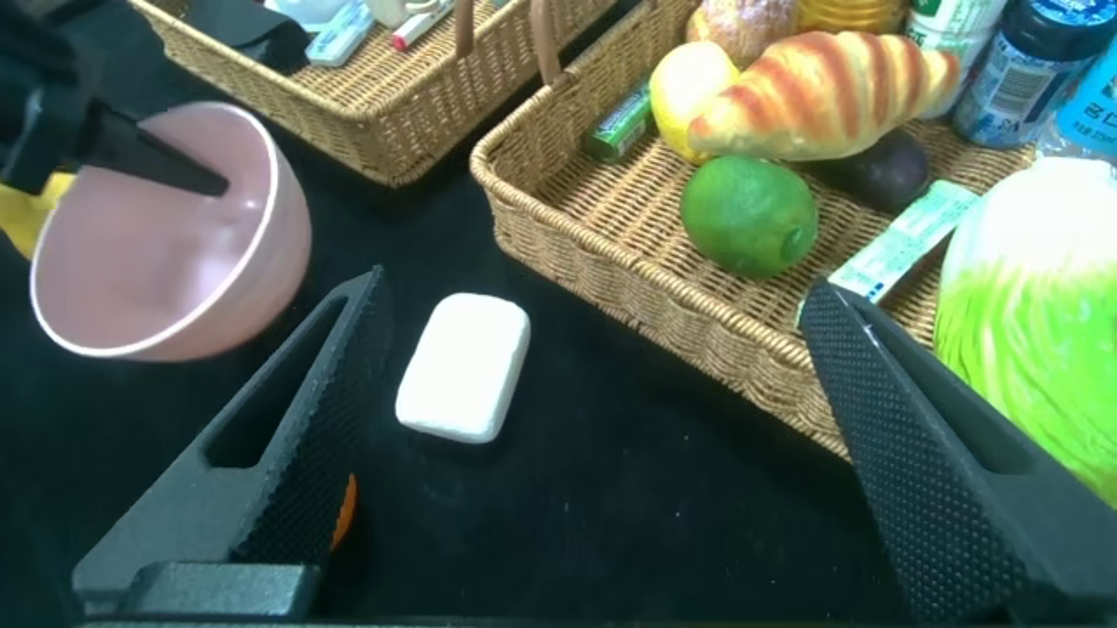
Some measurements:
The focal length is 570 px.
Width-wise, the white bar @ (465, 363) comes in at 0.06 meters.
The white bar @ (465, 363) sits 0.32 meters from the camera.
